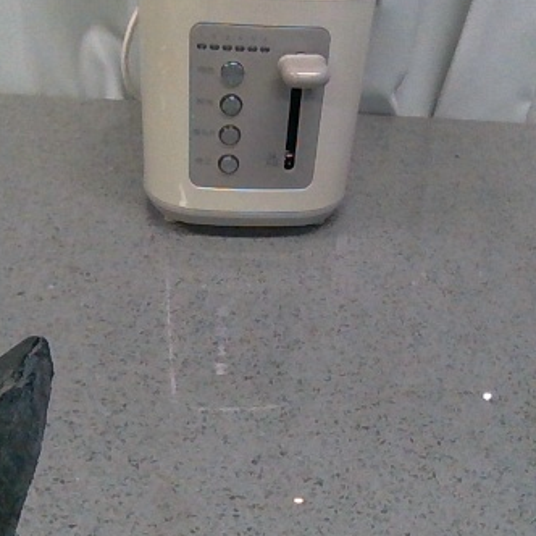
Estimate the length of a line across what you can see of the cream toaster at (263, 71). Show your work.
Physical size ≈ 14.5 cm
Opposite edges: (141, 71), (362, 71)
Size in pixels = 362 − 141 = 221 px
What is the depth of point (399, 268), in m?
0.465
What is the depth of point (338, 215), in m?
0.524
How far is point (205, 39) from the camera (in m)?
0.395
